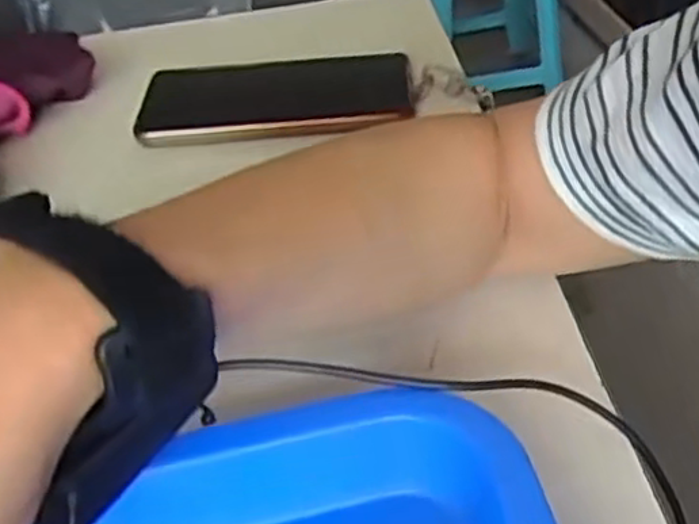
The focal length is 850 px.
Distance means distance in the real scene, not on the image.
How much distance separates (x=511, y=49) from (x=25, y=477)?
7.451 ft

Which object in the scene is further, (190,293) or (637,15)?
(637,15)

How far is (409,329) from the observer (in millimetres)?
361

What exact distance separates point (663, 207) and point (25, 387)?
8.02 inches

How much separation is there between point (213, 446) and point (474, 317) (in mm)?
126

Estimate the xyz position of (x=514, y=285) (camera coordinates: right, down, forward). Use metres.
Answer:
(0.072, 0.010, 0.364)

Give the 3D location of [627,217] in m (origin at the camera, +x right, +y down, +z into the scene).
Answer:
(0.097, -0.016, 0.290)

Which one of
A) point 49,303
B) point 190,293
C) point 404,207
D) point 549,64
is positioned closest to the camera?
point 49,303

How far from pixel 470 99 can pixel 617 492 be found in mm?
284

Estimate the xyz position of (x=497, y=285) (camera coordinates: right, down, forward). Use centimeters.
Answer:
(6.5, 1.0, 36.5)

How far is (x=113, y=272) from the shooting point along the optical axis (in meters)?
0.227

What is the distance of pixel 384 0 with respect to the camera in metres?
0.668

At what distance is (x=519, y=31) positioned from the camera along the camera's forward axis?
2243 mm

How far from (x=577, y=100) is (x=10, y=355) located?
0.199 meters

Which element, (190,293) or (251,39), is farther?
(251,39)

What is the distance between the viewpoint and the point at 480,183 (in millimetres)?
328

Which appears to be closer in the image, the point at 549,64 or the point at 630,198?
the point at 630,198

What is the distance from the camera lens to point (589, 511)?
30.4 cm

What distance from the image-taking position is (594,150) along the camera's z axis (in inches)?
11.24

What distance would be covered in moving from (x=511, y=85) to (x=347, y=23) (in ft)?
4.405

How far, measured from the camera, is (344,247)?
288 mm

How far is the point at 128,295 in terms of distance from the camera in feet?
0.733

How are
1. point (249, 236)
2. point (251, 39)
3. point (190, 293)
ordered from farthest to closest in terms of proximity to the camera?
point (251, 39), point (249, 236), point (190, 293)
